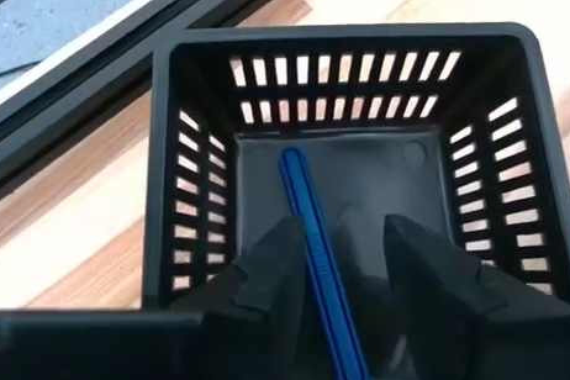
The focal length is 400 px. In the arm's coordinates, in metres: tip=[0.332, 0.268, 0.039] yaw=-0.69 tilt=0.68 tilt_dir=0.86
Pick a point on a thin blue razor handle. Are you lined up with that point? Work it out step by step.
Thin blue razor handle: pixel (315, 236)
Going straight down, the gripper lands at: (338, 250)
Gap right in the picture ≈ -0.008 m
Gap up in the picture ≈ 0.005 m
Picture right, in the arm's axes = (cos(yaw), sin(yaw)) = (cos(-0.69), sin(-0.69)) = (0.771, -0.637)
Picture up, in the arm's axes = (-sin(yaw), cos(yaw)) = (0.637, 0.771)
Move = gap right · picture right + gap up · picture up = -0.008 · (0.771, -0.637) + 0.005 · (0.637, 0.771) = (-0.003, 0.009) m
New position = tip + move = (0.332, 0.268) + (-0.003, 0.009) = (0.329, 0.277) m
Length of the move = √((-0.003)² + 0.009²) = 0.009 m
Lined up (within 0.02 m)? 0.009 < 0.02, so yes
